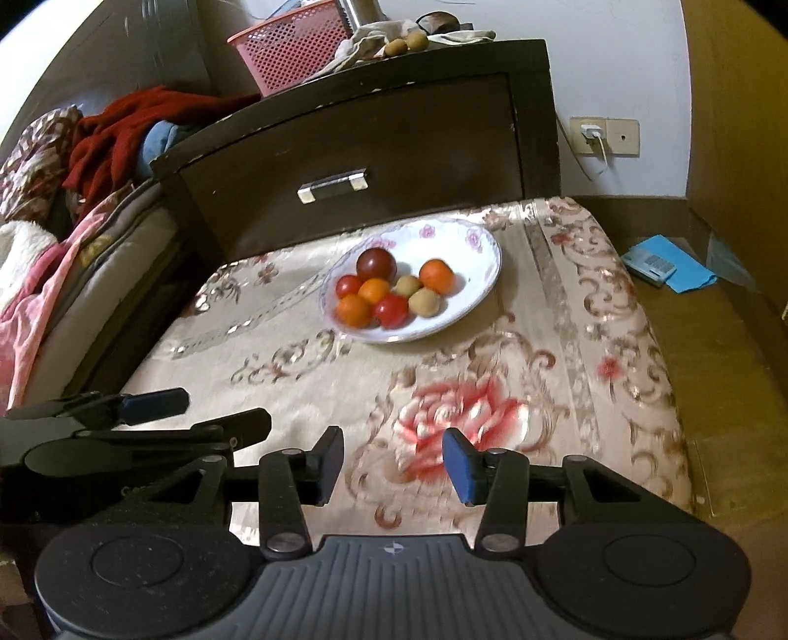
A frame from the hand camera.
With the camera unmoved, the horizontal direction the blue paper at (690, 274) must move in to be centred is left.
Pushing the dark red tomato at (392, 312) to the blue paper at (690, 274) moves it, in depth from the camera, farther
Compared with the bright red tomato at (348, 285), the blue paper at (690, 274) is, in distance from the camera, farther.
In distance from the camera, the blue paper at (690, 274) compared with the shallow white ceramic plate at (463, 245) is farther.
